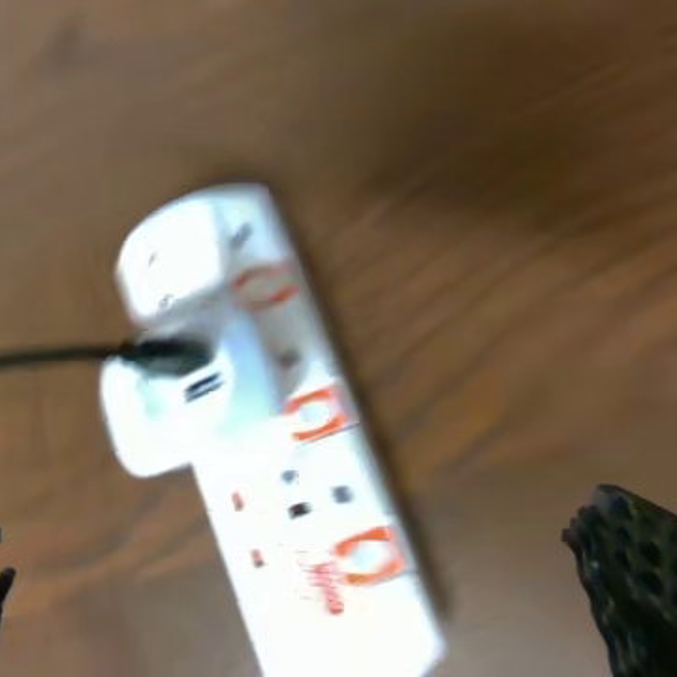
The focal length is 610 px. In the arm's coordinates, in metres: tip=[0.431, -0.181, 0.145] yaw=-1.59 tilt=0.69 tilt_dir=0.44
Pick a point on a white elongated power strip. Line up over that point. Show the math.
White elongated power strip: pixel (254, 422)
Where the gripper would land: (394, 497)
Offset right in the image ≈ -0.041 m
Offset up in the image ≈ 0.025 m
Image right, in the arm's axes = (cos(yaw), sin(yaw)) = (cos(-1.59), sin(-1.59)) = (-0.019, -1.000)
Image up, in the arm's axes = (-sin(yaw), cos(yaw)) = (1.000, -0.019)
Move = offset right * image right + offset up * image up = -0.041 * (-0.019, -1.000) + 0.025 * (1.000, -0.019) = (0.026, 0.041) m
New position = tip + move = (0.431, -0.181) + (0.026, 0.041) = (0.457, -0.140) m
Length of the move = sqrt(0.026^2 + 0.041^2) = 0.049 m
Lined up to begin with (within 0.02 m)? 0.049 >= 0.02, so no
